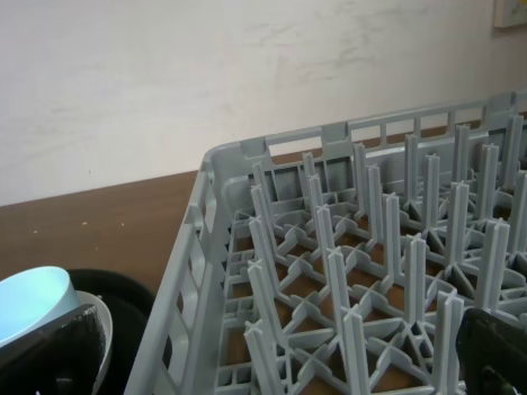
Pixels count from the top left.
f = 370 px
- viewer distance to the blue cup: 281 mm.
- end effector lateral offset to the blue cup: Left 204 mm.
